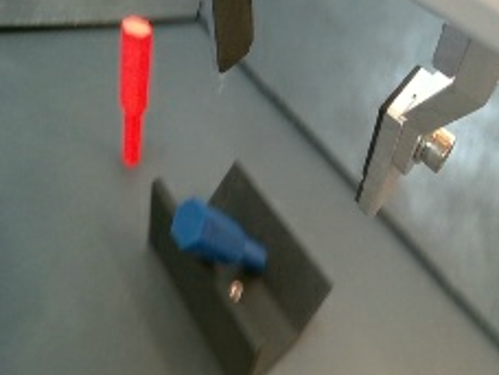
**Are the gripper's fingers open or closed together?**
Open, spread apart

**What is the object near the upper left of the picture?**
It is a red peg with a thicker upper part and a narrower lower part.

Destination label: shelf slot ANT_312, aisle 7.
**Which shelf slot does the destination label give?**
Shelf slot ANT_312

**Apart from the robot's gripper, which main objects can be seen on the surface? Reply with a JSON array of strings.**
["red peg", "blue peg", "dark U-shaped channel"]

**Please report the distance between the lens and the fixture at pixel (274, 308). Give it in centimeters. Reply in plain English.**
Roughly 26.9 cm.

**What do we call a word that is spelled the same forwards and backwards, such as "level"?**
Such a word is called a palindrome.

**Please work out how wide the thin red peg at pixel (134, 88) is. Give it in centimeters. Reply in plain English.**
Around 2.3 cm across.

